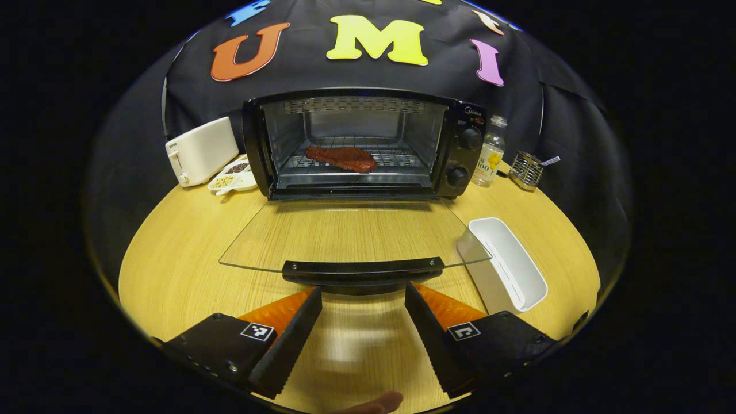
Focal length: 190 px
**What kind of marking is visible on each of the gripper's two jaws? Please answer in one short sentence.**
Each jaw bears a square black-and-white marker.

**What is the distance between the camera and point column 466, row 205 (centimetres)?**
29.9

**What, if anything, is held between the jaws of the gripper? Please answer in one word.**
Nothing

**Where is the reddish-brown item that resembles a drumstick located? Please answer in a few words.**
On the rack inside the oven

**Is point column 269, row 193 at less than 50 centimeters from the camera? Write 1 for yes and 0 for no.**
1

